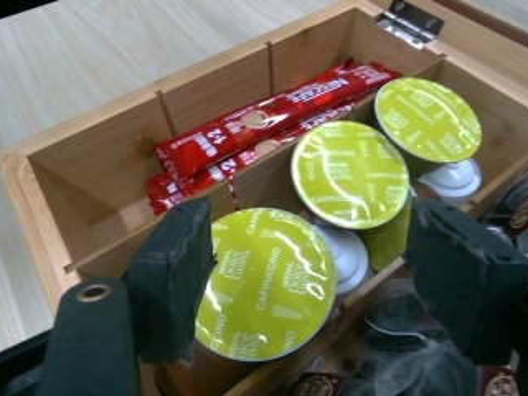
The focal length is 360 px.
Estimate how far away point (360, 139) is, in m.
0.165
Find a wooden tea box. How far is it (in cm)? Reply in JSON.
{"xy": [78, 169], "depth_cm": 18.5}
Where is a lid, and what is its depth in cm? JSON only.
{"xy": [268, 301], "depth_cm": 11.4}
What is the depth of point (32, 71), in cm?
32.2
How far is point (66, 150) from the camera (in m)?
0.174
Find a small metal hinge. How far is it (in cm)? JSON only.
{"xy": [406, 20], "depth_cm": 21.7}
